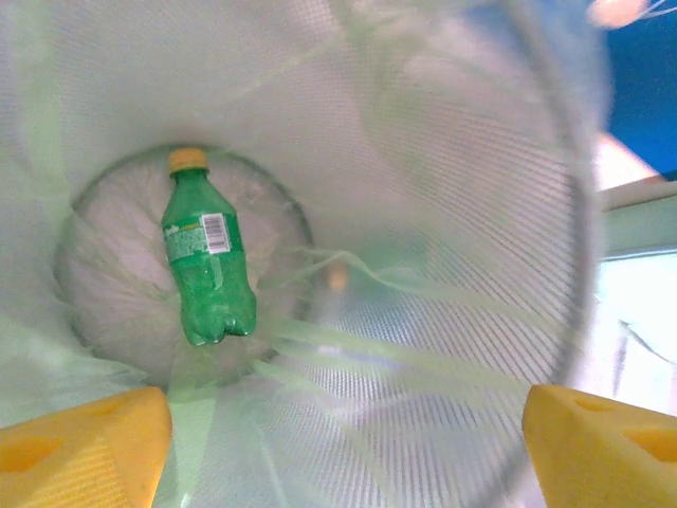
Question: How far back from the lens is the bin at x=455, y=160? Report lengths in mm.
Answer: The camera is 223 millimetres from the bin at x=455, y=160.

Question: Determine whether the spot at x=346, y=284 or the spot at x=509, y=458 is closer to the camera.
Answer: The spot at x=509, y=458 is nearer.

Question: what is distance of the spot at x=582, y=132 to the camera
Report lengths in mm.
Answer: I'd estimate 171 millimetres.

Question: So how far away from us is the spot at x=310, y=360 in this picture? Report lengths in mm.
Answer: 310 millimetres from the camera.

